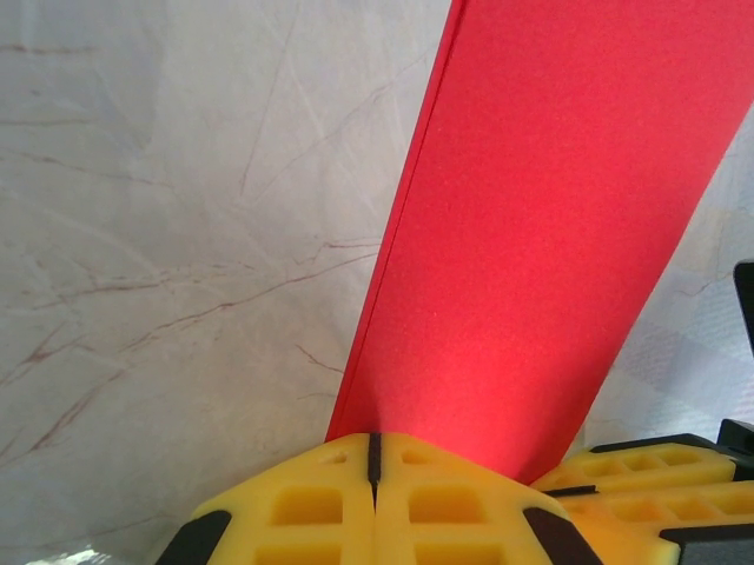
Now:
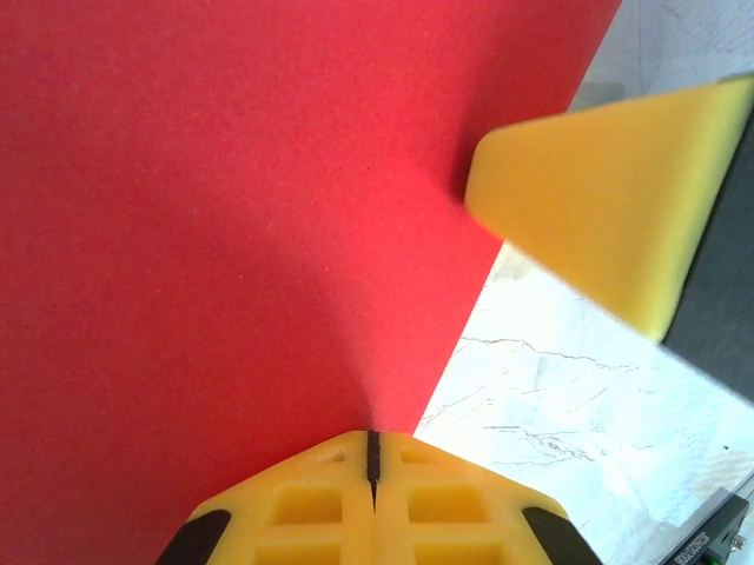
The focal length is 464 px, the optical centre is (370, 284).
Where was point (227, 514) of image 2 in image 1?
on the gripper
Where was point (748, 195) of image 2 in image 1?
out of view
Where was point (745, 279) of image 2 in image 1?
out of view
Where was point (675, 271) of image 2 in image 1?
out of view
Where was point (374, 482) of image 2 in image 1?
on the gripper
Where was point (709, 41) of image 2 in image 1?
out of view
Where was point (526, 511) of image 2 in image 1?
on the gripper
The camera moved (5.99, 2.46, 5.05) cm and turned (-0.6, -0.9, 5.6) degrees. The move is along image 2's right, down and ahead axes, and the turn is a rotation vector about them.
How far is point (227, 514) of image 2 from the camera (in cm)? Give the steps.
Match in image 1: it moves with the camera, so can't triangulate
Depth by eye ≈ 6.2 cm
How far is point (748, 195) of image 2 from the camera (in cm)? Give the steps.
Match in image 1: out of view, so can't triangulate
Depth by eye ≈ 5.6 cm
